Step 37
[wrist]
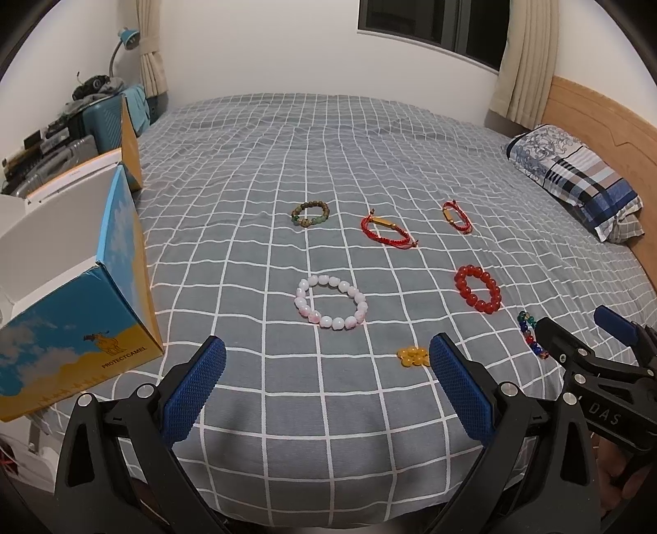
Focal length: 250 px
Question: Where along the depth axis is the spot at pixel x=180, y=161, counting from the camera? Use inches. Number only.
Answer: 20.9

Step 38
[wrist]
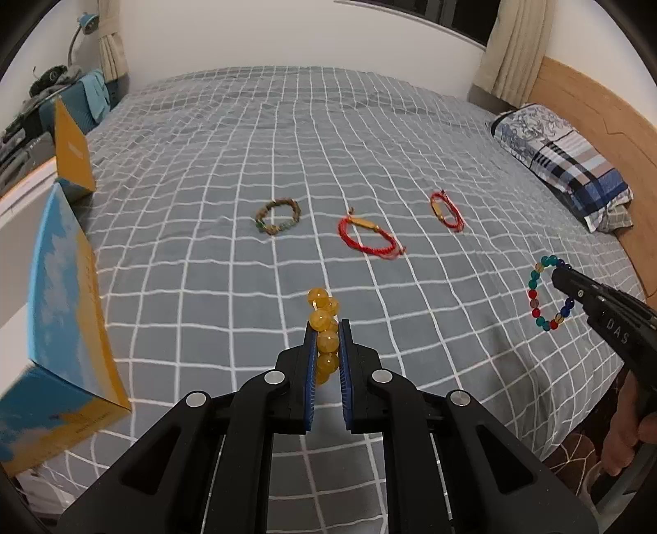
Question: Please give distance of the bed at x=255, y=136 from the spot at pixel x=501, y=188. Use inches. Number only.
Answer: 22.9

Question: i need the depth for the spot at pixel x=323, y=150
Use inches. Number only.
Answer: 17.8

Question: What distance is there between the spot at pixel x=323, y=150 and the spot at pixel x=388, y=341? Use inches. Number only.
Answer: 15.0

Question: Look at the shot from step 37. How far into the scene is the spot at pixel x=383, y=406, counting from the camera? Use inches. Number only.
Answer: 7.1

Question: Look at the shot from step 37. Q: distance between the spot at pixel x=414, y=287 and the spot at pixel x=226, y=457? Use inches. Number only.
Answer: 9.9

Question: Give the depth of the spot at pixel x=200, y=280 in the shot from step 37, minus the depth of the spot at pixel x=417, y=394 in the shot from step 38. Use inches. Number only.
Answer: 7.4

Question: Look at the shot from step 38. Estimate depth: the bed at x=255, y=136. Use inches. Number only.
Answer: 18.9

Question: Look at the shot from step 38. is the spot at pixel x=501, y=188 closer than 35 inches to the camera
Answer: Yes.

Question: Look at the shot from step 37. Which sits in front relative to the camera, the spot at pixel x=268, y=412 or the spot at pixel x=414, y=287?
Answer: spot at pixel x=268, y=412

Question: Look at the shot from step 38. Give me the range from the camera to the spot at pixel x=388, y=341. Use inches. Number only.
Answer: 8.7

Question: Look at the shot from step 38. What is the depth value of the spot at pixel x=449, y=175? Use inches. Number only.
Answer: 18.7

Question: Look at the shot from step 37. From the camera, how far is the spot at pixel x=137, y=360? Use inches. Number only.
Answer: 6.7

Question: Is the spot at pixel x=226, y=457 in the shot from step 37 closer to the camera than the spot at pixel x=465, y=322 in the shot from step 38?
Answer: Yes.

